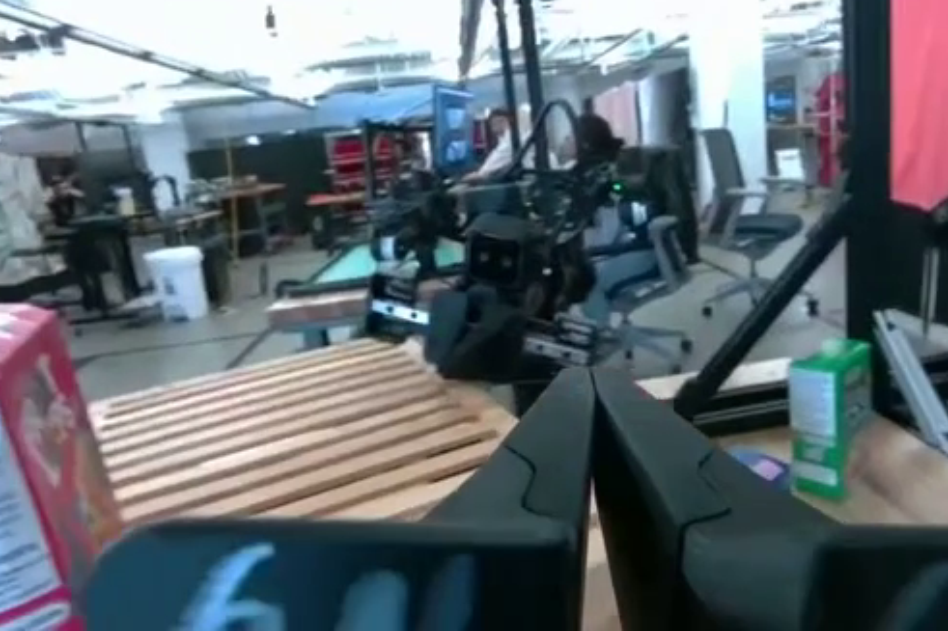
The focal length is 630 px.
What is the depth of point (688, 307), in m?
3.693
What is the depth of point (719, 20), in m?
4.966
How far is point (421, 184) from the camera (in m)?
1.849
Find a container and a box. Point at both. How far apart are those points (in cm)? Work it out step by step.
Container: pixel (176, 273), depth ≈ 452.3 cm
Box: pixel (829, 377), depth ≈ 50.2 cm
Offset across the image ≈ 287.8 cm
Depth offset = 452.3 - 50.2 = 402.1 cm
Distance = √(offset across the image² + depth offset²) = √(287.8² + 402.1²) = 494.5 cm
